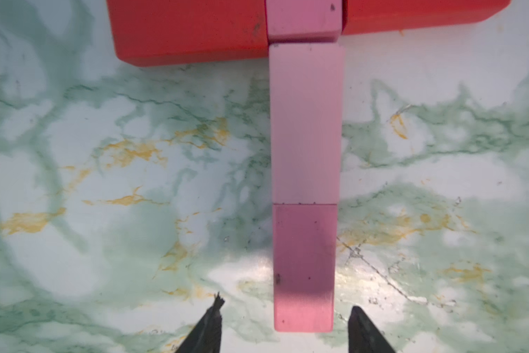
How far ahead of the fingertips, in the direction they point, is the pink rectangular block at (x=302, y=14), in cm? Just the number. 4.4
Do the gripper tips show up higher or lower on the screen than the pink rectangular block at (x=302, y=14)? lower
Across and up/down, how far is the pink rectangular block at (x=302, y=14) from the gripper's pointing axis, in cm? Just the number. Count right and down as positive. (+0.8, -10.2)
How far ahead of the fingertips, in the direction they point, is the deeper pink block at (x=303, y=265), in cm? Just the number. 1.7
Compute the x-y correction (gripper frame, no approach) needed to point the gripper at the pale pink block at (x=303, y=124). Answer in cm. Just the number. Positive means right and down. (+0.9, -6.6)
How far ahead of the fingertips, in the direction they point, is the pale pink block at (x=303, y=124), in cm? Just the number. 3.4
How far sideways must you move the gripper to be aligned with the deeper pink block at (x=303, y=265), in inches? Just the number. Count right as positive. +0.4
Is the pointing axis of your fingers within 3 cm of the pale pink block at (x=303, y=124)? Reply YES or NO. NO
